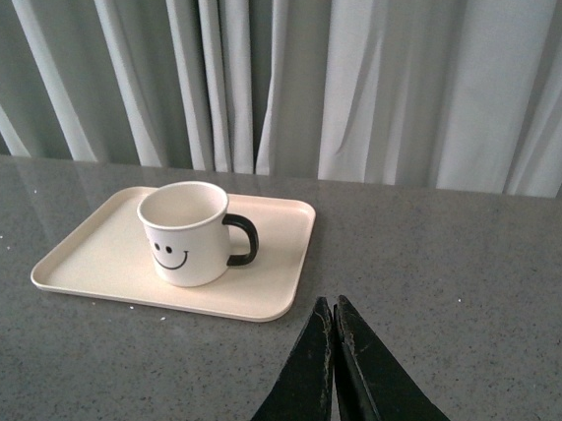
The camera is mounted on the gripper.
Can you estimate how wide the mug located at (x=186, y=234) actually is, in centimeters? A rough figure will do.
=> Best guess: 10 cm.
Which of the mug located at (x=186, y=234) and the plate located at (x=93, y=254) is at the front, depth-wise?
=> Pretty sure it's the mug.
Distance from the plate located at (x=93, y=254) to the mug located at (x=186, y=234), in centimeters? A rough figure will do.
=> approx 18 cm
